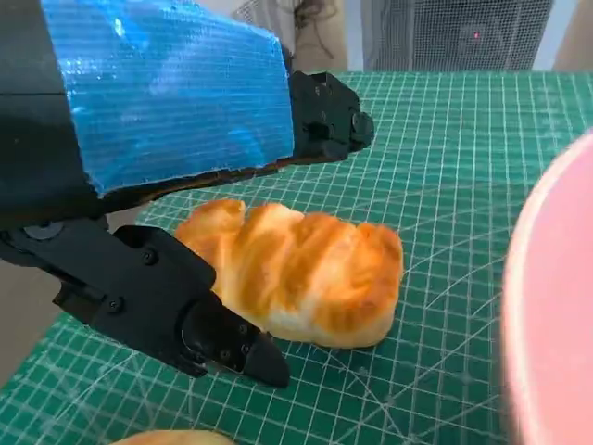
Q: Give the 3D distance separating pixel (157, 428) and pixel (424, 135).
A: The Euclidean distance from pixel (157, 428) to pixel (424, 135) measures 240 mm.
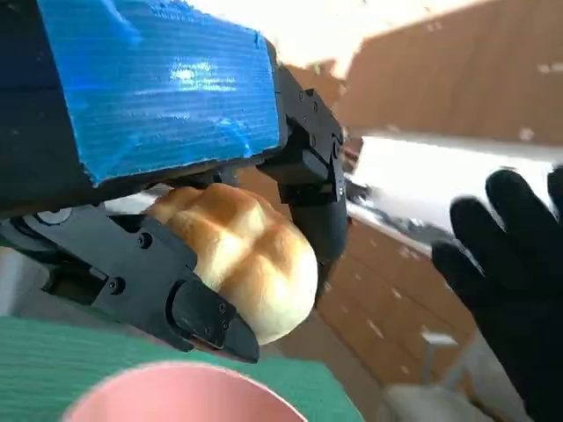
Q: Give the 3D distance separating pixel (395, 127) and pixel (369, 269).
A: The Euclidean distance from pixel (395, 127) to pixel (369, 269) measures 1097 mm.
